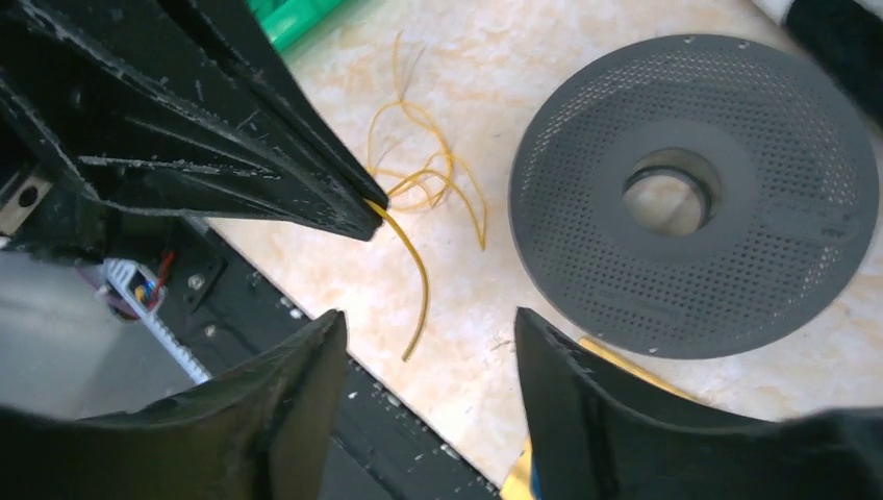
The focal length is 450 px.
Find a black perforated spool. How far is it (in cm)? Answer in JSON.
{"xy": [703, 294], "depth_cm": 25.8}
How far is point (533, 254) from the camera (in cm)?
29.3
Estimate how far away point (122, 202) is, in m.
0.129
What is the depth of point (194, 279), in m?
0.463
